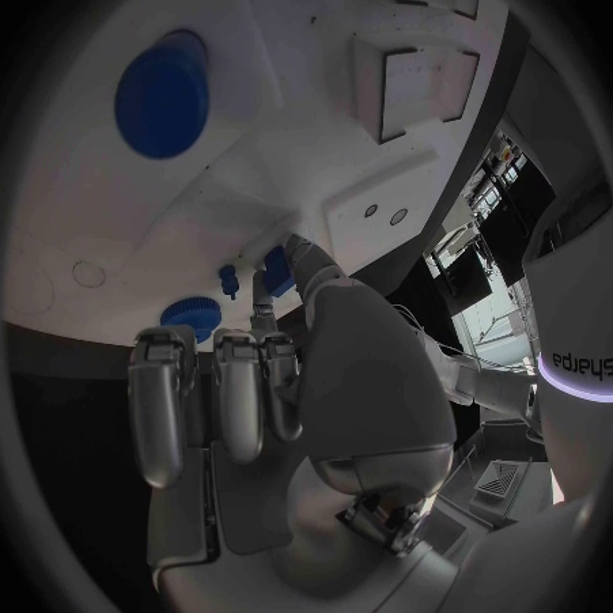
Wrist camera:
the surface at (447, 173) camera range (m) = 0.148
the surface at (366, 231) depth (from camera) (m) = 0.177
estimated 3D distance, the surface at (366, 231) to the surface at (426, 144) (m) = 0.089
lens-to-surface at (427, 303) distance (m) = 1.409
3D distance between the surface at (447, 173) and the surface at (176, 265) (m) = 0.270
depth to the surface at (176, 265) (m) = 0.106
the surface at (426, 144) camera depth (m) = 0.109
